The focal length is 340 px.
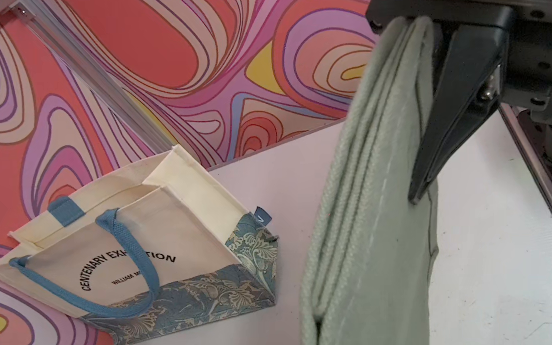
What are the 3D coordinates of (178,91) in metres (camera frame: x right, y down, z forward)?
(-0.211, -0.167, 0.802)

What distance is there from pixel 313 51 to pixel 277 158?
0.723 ft

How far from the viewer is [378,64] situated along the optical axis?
15.1 centimetres

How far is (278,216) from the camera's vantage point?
636 mm

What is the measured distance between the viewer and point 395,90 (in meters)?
0.141

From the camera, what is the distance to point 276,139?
2.839 feet

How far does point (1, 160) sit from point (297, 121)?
0.546 metres

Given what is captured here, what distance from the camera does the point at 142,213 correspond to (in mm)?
429

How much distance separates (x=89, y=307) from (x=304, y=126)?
1.785 feet

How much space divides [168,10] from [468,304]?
2.235 ft

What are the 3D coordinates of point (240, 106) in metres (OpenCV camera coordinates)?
(-0.074, -0.141, 0.808)

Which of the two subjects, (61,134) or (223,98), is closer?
(61,134)

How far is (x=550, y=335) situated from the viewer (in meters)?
0.313

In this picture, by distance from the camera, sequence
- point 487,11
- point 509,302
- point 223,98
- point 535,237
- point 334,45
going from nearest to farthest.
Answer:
point 487,11 → point 509,302 → point 535,237 → point 334,45 → point 223,98

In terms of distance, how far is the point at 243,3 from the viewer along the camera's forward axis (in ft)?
2.138

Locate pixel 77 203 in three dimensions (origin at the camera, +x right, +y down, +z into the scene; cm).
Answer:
(-30.0, 4.8, 55.8)

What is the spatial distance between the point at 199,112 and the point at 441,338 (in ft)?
2.216

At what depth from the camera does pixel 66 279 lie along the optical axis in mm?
525

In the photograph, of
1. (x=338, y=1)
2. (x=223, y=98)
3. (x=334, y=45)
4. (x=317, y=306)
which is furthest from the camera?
(x=223, y=98)

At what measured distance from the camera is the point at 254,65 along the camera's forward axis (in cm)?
73.1

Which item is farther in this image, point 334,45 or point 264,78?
point 264,78

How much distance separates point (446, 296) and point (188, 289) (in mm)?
372

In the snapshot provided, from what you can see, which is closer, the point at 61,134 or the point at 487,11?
the point at 487,11
